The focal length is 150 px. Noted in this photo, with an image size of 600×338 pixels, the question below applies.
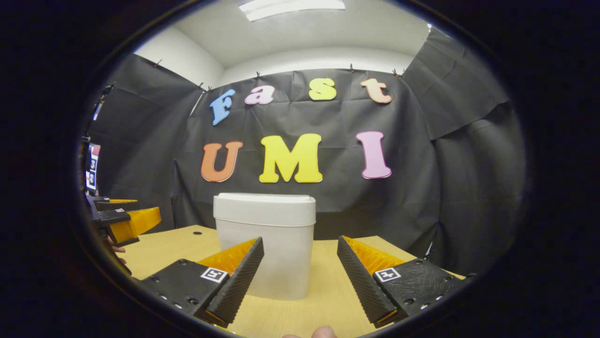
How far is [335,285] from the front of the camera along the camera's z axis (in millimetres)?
306

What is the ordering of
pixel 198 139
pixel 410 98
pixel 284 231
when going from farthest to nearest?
pixel 198 139 > pixel 410 98 > pixel 284 231

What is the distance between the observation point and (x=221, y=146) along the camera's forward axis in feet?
2.887

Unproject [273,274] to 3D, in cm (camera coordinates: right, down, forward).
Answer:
(-5.7, 22.2, 22.7)

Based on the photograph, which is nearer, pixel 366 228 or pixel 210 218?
pixel 366 228

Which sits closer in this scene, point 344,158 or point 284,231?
point 284,231

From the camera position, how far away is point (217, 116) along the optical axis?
0.949 meters

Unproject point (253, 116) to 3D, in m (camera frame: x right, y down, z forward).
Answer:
(-0.323, -0.443, 0.898)

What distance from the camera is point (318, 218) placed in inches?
28.36

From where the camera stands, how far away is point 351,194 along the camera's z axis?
0.713 metres

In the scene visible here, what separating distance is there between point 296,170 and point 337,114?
1.500ft

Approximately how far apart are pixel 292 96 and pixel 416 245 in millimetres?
1375

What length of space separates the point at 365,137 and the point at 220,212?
778 millimetres

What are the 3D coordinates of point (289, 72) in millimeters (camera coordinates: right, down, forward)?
(-105, -971, 978)

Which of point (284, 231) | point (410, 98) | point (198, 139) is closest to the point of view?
point (284, 231)

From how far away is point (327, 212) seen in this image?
2.354 ft

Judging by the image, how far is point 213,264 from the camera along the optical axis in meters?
0.080

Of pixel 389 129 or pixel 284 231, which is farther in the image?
pixel 389 129

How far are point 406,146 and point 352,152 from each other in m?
0.337

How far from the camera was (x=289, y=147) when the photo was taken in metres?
0.818

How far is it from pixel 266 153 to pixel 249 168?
141 mm

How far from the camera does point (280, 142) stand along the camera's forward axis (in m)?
0.830

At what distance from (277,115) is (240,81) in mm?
685
